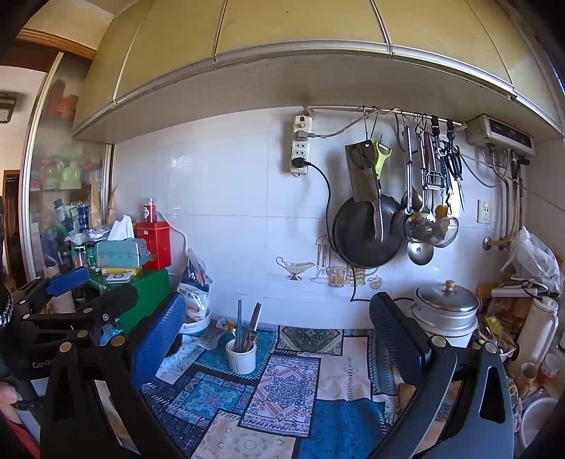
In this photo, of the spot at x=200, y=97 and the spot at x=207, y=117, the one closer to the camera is the spot at x=200, y=97.
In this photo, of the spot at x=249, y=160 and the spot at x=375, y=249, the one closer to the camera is the spot at x=375, y=249.
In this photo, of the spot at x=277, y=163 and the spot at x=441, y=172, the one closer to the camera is the spot at x=441, y=172.
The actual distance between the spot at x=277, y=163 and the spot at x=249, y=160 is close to 10.3 centimetres.
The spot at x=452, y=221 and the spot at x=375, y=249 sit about 28.2 centimetres from each other.
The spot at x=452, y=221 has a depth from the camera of 51.0 centimetres.
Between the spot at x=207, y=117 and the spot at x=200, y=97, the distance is 17.6 centimetres.
